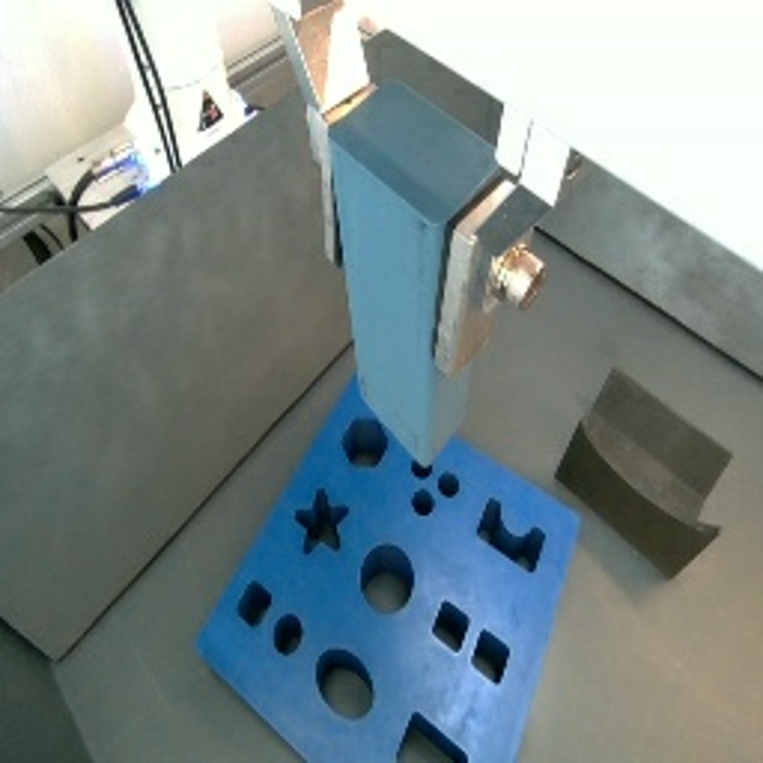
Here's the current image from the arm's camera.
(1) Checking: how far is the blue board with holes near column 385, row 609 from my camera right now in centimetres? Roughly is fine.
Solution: 40 centimeters, roughly.
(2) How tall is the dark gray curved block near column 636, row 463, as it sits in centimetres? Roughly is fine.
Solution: I'd say 6 centimeters.
